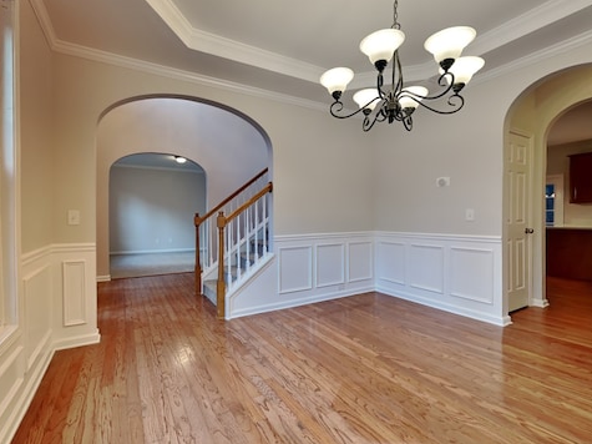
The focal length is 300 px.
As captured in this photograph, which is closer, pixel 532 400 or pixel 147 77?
pixel 532 400

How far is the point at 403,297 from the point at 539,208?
74.3 inches

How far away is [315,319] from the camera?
326 cm

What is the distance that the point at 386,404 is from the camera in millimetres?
1847

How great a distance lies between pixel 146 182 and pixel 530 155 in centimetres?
847

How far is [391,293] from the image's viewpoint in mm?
4309

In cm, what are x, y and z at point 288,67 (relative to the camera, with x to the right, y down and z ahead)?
(-10, -161, 316)

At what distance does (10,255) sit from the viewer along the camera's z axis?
1.45 metres

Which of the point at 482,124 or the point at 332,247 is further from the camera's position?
the point at 332,247

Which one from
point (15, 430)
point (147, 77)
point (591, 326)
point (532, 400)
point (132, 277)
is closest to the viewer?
point (15, 430)

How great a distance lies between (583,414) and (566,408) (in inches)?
2.7

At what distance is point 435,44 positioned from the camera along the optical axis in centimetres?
180

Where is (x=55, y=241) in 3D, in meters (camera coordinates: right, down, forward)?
(-2.00, 0.16, 2.28)

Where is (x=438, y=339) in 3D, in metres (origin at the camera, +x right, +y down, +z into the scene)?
(1.24, 1.05, 2.85)

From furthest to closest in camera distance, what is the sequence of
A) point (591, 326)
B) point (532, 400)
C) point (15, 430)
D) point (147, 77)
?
point (591, 326) > point (147, 77) > point (532, 400) > point (15, 430)

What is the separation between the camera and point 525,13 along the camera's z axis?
2.63m

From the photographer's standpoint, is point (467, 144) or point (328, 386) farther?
point (467, 144)

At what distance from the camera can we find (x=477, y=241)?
3.45 meters

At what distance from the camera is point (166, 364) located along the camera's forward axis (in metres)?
2.16

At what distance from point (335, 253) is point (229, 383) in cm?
244

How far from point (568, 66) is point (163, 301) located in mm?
4757

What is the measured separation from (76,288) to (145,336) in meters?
0.74

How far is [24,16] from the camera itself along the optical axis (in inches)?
63.7
